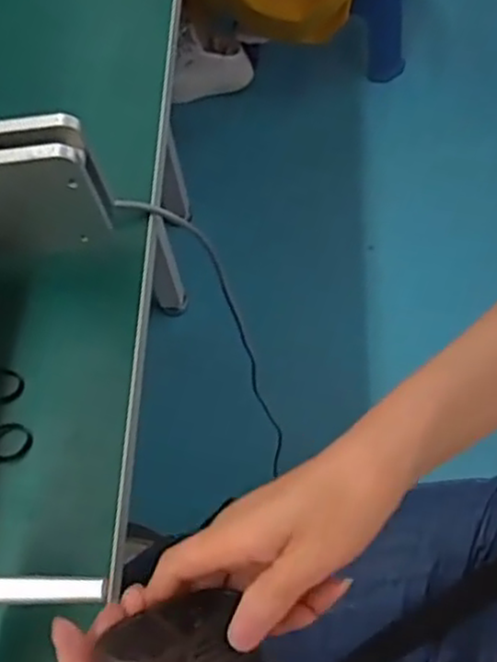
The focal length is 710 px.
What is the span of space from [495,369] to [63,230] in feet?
0.902

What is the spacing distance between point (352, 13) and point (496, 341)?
46.02 inches

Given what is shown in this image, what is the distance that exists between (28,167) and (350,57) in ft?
3.830

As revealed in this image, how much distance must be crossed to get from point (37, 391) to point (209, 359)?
0.929m

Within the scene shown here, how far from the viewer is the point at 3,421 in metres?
0.452

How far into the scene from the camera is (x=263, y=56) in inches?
55.87

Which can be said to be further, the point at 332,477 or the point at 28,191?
the point at 28,191

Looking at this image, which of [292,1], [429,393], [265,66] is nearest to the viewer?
[429,393]

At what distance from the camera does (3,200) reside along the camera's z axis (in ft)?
1.402

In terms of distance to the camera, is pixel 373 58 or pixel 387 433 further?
pixel 373 58

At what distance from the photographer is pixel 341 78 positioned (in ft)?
4.728

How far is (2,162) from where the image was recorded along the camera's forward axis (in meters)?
0.396

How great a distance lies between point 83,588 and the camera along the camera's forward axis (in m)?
0.241

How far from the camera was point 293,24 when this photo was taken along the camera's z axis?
1.317m

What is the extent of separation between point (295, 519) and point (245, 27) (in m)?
1.200

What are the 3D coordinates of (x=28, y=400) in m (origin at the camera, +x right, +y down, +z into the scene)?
(-0.141, 0.045, 0.458)

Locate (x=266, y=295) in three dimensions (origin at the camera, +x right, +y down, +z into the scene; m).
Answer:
(0.040, -0.075, 1.535)

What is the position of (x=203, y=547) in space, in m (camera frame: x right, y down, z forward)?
(-0.019, 0.095, 0.304)

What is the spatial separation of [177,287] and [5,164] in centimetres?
87.1

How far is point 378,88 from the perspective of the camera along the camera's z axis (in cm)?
151.2

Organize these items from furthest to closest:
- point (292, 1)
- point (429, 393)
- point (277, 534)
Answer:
1. point (292, 1)
2. point (429, 393)
3. point (277, 534)

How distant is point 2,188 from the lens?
415mm

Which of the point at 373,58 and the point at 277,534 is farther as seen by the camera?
the point at 373,58
